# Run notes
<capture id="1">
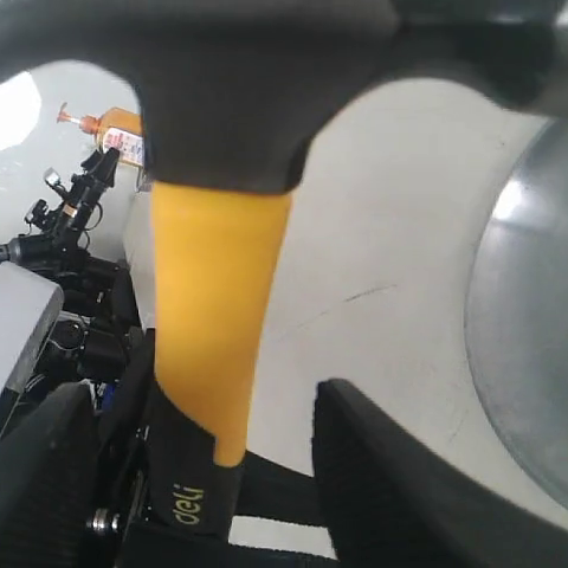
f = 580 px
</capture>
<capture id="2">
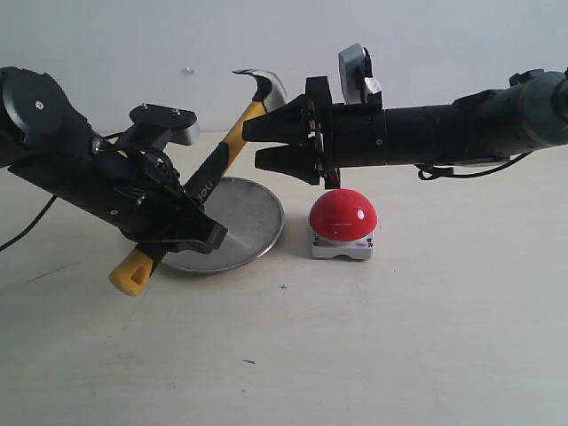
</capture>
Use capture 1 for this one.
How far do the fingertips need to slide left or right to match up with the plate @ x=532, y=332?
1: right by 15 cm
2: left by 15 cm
1
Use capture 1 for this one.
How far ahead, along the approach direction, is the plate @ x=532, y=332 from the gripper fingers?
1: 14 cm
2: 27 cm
1
